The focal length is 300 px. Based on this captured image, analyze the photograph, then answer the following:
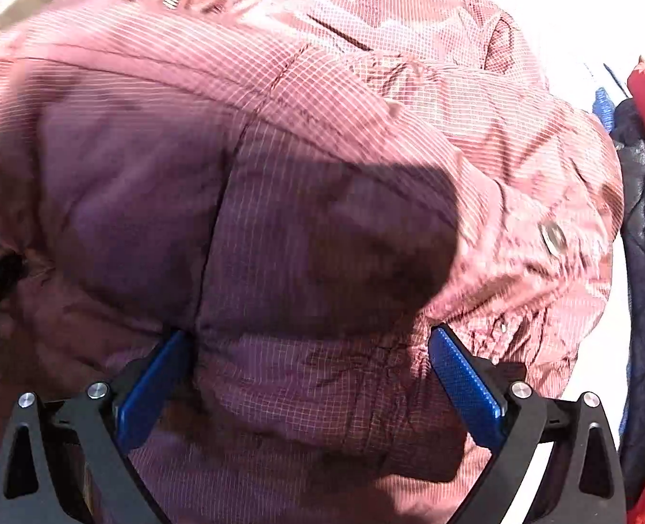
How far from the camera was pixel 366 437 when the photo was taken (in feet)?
0.334

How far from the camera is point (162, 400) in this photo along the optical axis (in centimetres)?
8.1

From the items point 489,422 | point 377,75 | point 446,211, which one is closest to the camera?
point 489,422

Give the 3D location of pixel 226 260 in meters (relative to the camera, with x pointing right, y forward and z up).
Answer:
(-0.030, 0.088, 0.000)

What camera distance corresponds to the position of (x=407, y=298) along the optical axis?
0.332 feet

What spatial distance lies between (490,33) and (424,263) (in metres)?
0.203

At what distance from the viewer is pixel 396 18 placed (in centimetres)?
13.9

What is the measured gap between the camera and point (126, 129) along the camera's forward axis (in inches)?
2.93

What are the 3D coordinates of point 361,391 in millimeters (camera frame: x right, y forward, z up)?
(15, 103, -49)

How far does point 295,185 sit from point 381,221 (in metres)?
0.028

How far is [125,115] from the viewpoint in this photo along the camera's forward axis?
7.4cm

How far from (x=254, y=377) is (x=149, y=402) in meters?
0.039

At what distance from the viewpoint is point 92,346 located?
0.301 feet

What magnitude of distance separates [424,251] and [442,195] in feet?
0.064

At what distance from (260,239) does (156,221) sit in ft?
0.118

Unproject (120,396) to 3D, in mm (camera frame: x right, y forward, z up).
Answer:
(-56, 62, -39)

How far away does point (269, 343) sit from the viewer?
0.098 meters

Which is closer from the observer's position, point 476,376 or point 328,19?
point 476,376

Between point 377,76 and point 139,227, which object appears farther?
point 377,76

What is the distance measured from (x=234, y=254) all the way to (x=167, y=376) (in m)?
0.050

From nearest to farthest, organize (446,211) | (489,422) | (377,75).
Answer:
1. (489,422)
2. (446,211)
3. (377,75)

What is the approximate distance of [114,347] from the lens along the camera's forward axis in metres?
0.096

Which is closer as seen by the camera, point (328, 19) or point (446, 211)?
point (446, 211)
